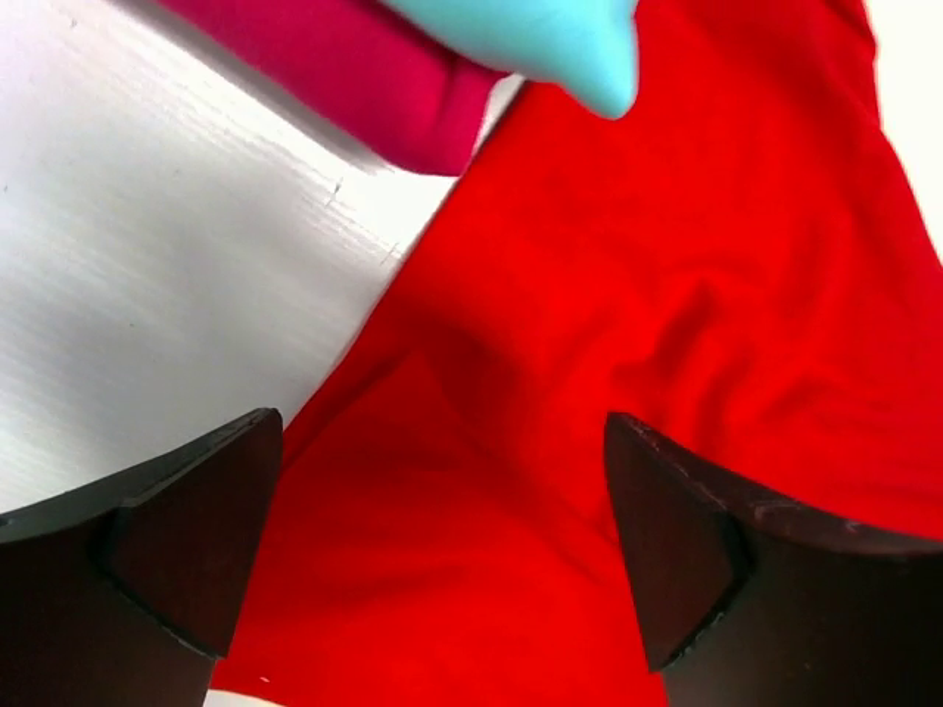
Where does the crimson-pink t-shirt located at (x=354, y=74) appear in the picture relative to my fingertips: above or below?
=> Above.
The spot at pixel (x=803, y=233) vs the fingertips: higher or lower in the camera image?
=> Higher.
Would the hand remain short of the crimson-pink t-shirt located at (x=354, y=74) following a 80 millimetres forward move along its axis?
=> No.
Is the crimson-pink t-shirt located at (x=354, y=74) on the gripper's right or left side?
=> Left.
